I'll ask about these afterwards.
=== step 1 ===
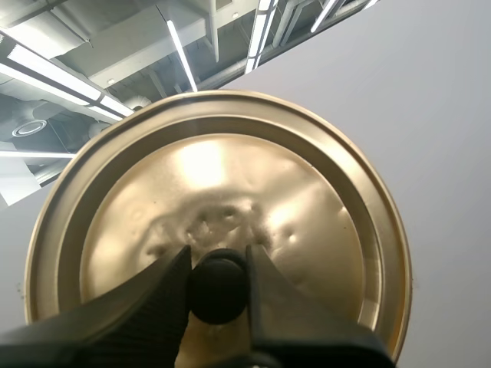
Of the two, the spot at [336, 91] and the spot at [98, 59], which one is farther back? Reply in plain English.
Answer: Of the spot at [336, 91] and the spot at [98, 59], the more distant from the viewpoint is the spot at [98, 59].
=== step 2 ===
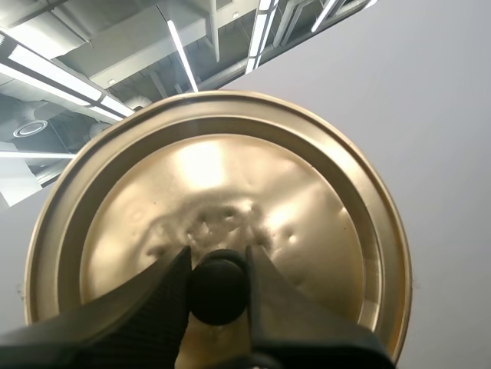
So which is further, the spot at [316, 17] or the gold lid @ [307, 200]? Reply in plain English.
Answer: Out of the spot at [316, 17] and the gold lid @ [307, 200], the one further from the camera is the spot at [316, 17].
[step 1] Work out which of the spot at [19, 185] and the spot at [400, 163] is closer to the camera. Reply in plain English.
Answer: Measured from the camera, the closer of the spot at [19, 185] and the spot at [400, 163] is the spot at [400, 163].
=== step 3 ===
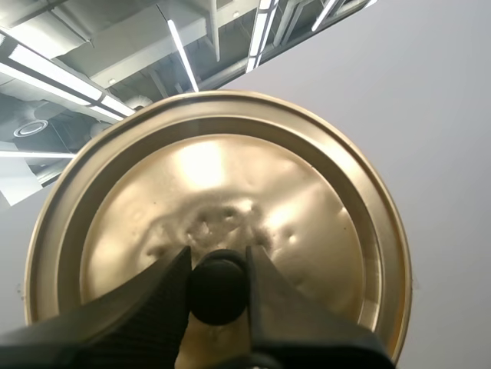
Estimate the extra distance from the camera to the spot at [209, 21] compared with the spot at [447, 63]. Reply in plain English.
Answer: The depth gap between the spot at [447, 63] and the farther spot at [209, 21] is 7.6 feet.
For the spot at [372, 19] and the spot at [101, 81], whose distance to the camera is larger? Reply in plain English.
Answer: Seen from the camera, of the spot at [372, 19] and the spot at [101, 81] the further one is the spot at [101, 81].
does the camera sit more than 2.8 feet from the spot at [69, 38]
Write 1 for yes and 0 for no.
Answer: 1
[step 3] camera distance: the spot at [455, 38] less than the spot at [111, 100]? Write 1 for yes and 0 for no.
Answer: 1
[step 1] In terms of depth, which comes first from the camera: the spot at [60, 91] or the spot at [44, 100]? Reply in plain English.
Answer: Between the spot at [44, 100] and the spot at [60, 91], the nearer to the camera turns out to be the spot at [60, 91].
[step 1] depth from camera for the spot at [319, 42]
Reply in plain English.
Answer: From the lens, the spot at [319, 42] is about 1.2 feet away.
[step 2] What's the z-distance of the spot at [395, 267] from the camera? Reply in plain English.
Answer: The estimated depth of the spot at [395, 267] from the camera is 0.4 feet.
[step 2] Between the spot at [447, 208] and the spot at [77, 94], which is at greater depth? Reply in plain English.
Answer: Out of the spot at [447, 208] and the spot at [77, 94], the one further from the camera is the spot at [77, 94].
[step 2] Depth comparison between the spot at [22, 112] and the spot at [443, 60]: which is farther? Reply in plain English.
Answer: Comparing the spot at [443, 60] and the spot at [22, 112], the more distant object is the spot at [22, 112].
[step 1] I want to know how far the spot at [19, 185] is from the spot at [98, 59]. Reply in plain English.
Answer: Between the spot at [19, 185] and the spot at [98, 59], the distance is 4.6 feet.
